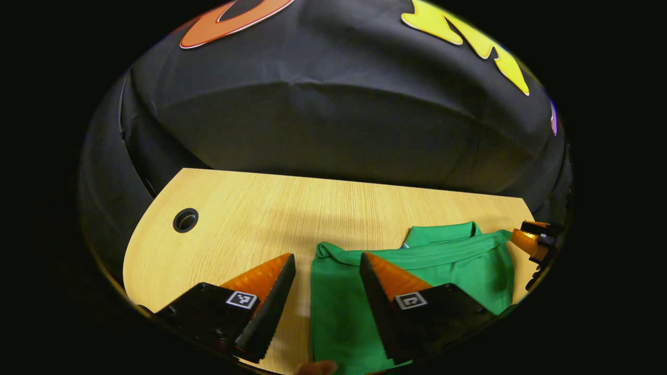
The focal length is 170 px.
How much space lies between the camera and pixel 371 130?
0.803ft

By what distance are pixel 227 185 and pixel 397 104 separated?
336 millimetres

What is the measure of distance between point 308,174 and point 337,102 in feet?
0.529

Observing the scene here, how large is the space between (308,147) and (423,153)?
20.7 cm

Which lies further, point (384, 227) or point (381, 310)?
point (384, 227)

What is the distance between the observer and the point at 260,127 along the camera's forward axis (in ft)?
0.813

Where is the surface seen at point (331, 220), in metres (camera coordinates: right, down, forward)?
(-0.002, 0.051, 0.242)

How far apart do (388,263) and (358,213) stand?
136 millimetres

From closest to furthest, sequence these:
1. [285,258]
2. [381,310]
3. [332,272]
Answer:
1. [381,310]
2. [285,258]
3. [332,272]

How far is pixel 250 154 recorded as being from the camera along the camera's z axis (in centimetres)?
28.7

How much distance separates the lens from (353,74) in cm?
18.1

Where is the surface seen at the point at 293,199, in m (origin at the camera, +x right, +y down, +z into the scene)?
(-0.063, 0.018, 0.265)

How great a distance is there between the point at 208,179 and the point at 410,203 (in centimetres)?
40.4

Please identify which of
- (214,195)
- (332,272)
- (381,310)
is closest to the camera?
(381,310)

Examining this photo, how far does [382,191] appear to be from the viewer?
11.39 inches

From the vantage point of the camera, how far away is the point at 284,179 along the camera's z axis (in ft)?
0.976

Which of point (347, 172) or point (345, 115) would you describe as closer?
point (345, 115)

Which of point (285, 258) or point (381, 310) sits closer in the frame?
point (381, 310)

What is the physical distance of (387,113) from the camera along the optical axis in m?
0.220

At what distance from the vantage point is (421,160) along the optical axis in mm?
275

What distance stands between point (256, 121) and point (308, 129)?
0.094m

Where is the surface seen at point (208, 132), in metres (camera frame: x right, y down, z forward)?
(-0.247, -0.131, 0.245)

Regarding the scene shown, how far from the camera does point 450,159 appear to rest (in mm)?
267
